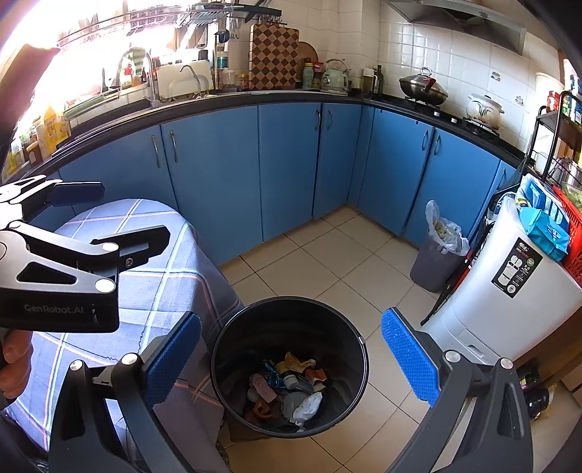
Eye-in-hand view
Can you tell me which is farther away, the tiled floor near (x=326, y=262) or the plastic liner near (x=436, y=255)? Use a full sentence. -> Of the tiled floor near (x=326, y=262) and the plastic liner near (x=436, y=255), the one farther from the camera is the tiled floor.
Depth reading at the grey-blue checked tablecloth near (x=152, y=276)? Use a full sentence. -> The distance between the lens and the grey-blue checked tablecloth near (x=152, y=276) is 27.8 centimetres.
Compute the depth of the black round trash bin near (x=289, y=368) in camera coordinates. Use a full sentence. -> Measured from the camera, the black round trash bin near (x=289, y=368) is 43.5 centimetres away.
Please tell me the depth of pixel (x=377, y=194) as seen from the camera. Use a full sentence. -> From where the picture was taken, pixel (x=377, y=194) is about 127.8 centimetres away.
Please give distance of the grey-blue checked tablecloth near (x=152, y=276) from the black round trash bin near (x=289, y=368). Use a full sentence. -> A straight line from the grey-blue checked tablecloth near (x=152, y=276) to the black round trash bin near (x=289, y=368) would be 33.5 centimetres long.
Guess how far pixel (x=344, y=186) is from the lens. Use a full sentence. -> Measured from the camera, pixel (x=344, y=186) is 137.7 centimetres away.
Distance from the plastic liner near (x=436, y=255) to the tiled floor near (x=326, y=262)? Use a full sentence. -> The distance separating the tiled floor near (x=326, y=262) and the plastic liner near (x=436, y=255) is roughly 55.6 centimetres.
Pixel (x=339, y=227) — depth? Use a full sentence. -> The distance from the camera to pixel (x=339, y=227) is 136.8 centimetres.
